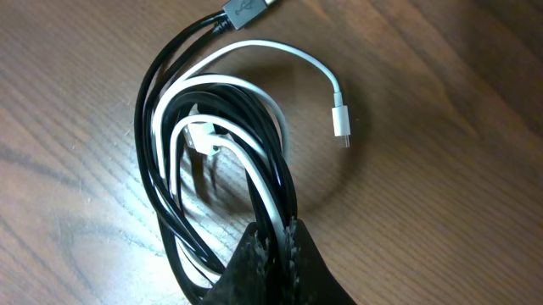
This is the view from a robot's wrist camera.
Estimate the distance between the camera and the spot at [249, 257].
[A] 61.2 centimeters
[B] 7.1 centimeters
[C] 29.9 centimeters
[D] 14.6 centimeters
B
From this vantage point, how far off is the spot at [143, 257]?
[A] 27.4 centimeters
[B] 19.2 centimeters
B
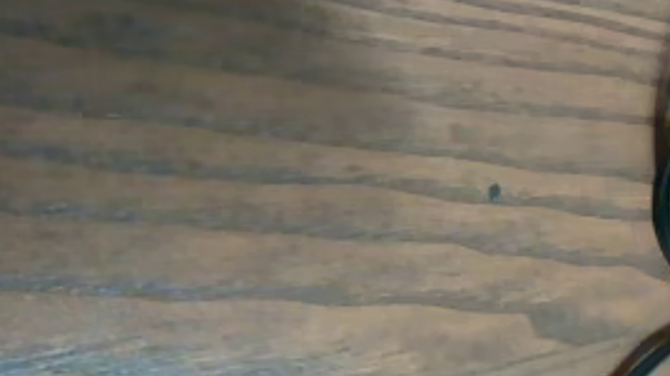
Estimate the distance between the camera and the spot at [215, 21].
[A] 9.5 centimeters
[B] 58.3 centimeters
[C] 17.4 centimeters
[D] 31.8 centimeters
C
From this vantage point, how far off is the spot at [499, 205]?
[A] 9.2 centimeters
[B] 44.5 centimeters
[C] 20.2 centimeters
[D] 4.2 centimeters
C
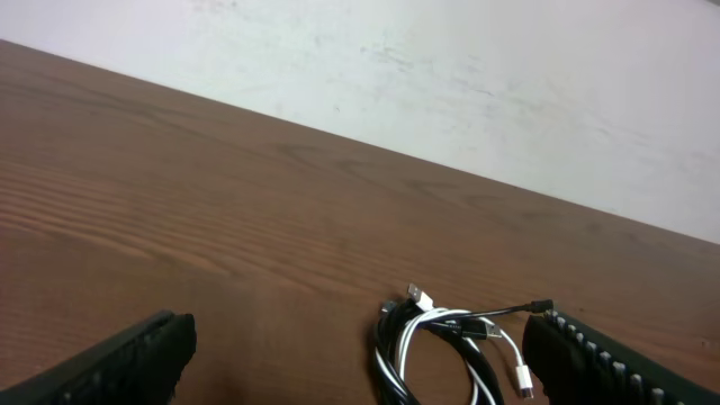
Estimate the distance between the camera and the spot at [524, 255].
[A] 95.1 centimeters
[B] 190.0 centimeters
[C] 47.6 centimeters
C
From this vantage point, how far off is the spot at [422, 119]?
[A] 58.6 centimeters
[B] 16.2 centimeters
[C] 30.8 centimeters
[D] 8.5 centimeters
A
